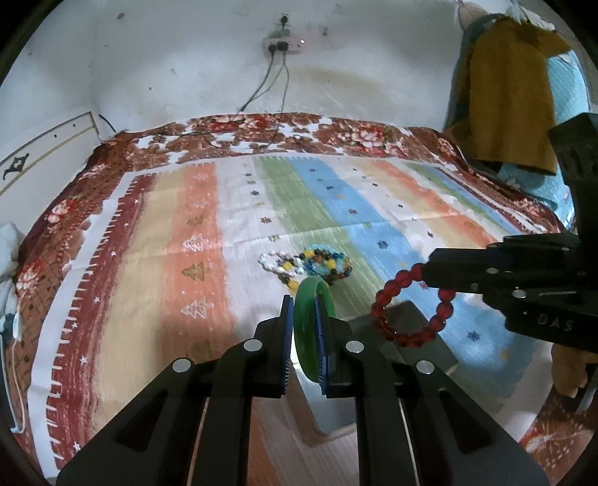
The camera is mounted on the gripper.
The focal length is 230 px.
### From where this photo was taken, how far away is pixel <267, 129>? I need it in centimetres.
91.6

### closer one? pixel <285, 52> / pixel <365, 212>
pixel <365, 212>

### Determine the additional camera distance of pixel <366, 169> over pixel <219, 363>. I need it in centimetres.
65.7

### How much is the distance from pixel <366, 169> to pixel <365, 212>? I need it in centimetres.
30.2

